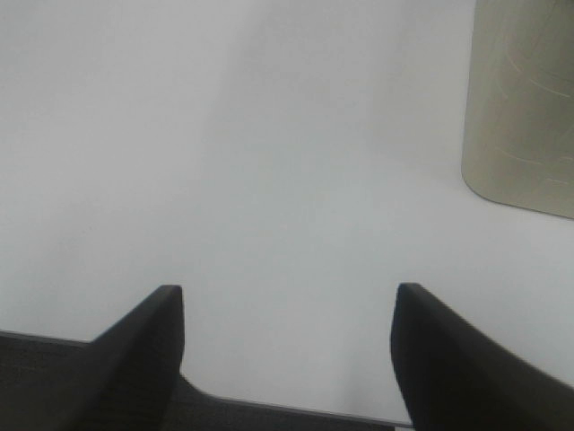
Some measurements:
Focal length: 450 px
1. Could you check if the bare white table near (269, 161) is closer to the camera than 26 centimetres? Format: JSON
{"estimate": false}
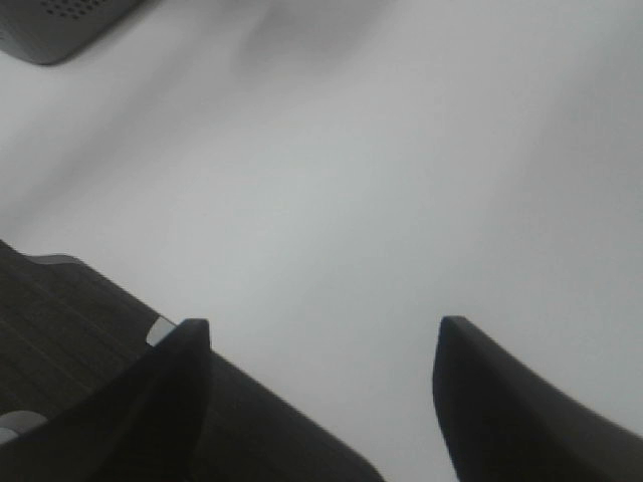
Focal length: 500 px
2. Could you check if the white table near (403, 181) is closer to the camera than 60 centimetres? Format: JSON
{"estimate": true}
